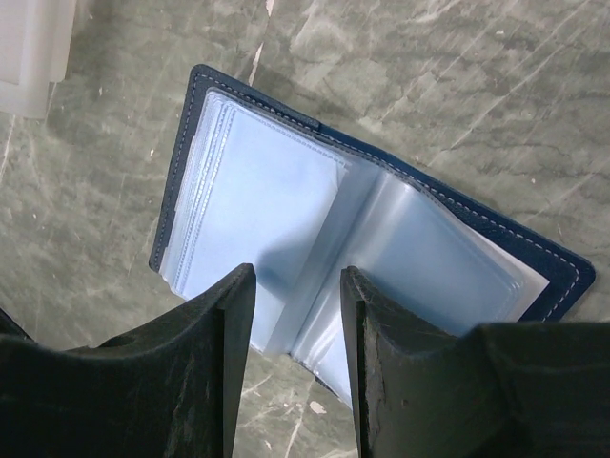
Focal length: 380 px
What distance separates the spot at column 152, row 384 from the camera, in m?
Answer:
0.063 m
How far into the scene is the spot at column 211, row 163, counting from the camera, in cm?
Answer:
15.3 cm
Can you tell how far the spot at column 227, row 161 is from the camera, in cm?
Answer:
14.9 cm
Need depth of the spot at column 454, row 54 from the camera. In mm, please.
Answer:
119 mm
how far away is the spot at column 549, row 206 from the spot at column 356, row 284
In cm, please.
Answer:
6.5 cm
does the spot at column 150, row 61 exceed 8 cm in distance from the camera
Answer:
yes
